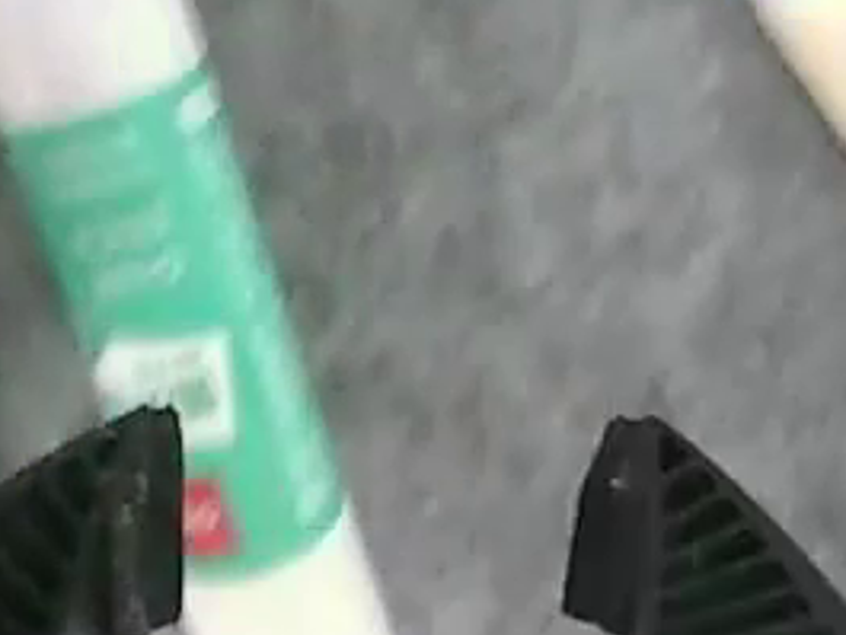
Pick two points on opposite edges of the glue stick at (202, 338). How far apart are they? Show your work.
True size: about 2.0 cm
Opposite edges: (95, 374), (286, 310)
Size in pixels = sqrt((286 - 95)^2 + (374 - 310)^2) = 201 px
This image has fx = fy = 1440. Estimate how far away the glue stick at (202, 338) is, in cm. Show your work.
Depth = focal length * true size / size in pixels = 1440 * 2.0 / 201 = 14.3 cm
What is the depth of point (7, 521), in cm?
11.1
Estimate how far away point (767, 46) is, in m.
0.152
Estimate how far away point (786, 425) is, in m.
0.166
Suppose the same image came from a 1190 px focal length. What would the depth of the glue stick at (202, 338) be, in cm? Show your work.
Depth = focal length * true size / size in pixels = 1190 * 2.0 / 201 = 11.8 cm
